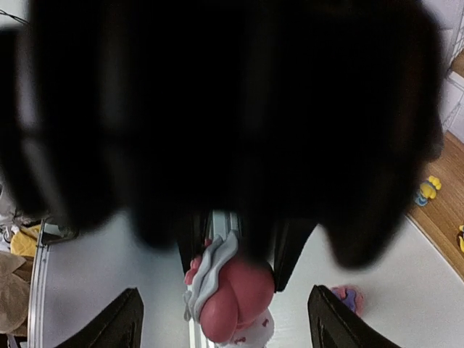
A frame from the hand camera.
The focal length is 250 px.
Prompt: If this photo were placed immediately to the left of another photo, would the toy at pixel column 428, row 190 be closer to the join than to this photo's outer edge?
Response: yes

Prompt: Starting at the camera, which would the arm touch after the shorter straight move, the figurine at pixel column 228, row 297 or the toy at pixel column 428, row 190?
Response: the figurine

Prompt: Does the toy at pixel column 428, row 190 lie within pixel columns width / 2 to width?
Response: yes

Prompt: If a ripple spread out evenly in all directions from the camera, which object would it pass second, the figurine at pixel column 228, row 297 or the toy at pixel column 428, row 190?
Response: the toy

